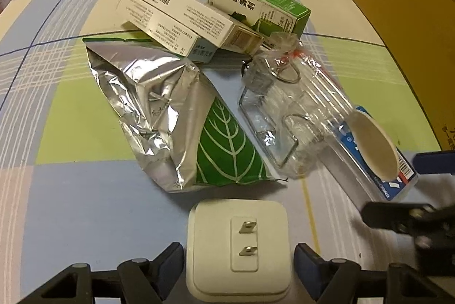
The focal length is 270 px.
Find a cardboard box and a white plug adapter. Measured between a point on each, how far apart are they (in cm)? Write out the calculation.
Cardboard box: at (227, 34), depth ≈ 20.3 cm
White plug adapter: at (237, 248), depth ≈ 13.9 cm
Offset in the image plane ≈ 15.8 cm
Depth offset = 20.3 - 13.9 = 6.4 cm
Straight-line distance = √(offset in the image plane² + depth offset²) = √(15.8² + 6.4²) = 17.0 cm
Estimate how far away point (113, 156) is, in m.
0.19
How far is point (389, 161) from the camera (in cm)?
16.5
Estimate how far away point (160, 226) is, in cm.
18.0
